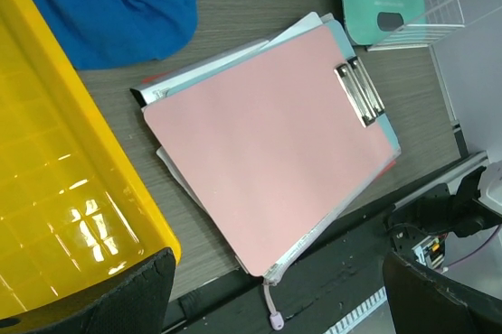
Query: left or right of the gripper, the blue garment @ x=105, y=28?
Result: left
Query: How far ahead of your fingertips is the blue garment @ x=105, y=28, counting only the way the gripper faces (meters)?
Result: 0.261 m
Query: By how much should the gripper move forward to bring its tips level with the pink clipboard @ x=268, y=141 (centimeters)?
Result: 26.2 cm
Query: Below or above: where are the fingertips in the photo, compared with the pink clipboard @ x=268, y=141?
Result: below
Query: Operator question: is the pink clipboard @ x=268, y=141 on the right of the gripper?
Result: nope
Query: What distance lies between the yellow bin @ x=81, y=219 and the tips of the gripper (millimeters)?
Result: 262 mm
